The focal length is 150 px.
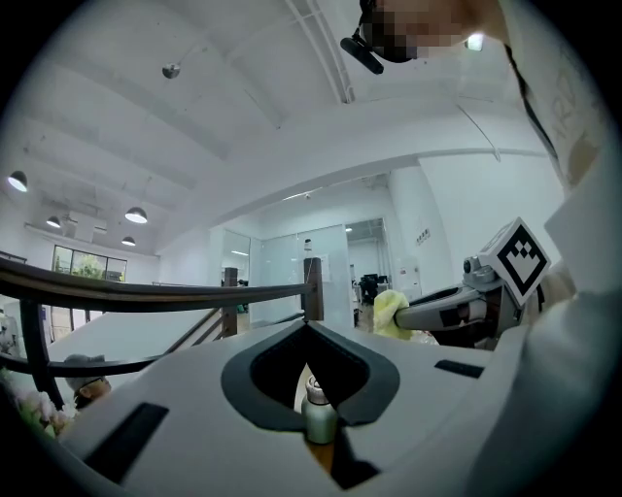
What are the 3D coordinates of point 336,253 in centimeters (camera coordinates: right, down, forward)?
(65.7, 11.9, 353.5)

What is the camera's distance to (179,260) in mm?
3389

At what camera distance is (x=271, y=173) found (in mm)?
1965

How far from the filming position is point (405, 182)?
6.075 feet

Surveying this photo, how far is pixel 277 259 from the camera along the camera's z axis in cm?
413.5

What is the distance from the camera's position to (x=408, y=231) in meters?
2.239

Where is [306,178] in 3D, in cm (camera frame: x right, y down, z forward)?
(-3.8, -86.3, 167.8)

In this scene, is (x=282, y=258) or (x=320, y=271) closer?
(x=320, y=271)

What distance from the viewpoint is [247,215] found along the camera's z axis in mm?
3974

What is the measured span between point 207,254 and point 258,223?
1.881 meters

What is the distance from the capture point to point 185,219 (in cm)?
311.6

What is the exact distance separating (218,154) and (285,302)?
3.983m

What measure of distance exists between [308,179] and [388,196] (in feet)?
8.075

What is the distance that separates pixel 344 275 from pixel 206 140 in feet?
14.137

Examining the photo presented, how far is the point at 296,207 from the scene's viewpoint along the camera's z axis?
4.112 meters

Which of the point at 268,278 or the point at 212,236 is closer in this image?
the point at 212,236

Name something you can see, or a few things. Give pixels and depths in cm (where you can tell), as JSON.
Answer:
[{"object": "can", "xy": [319, 413]}, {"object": "cloth", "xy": [390, 313], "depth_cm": 16.3}]

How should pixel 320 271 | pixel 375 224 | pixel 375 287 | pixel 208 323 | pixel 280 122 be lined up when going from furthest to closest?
1. pixel 375 287
2. pixel 375 224
3. pixel 280 122
4. pixel 208 323
5. pixel 320 271
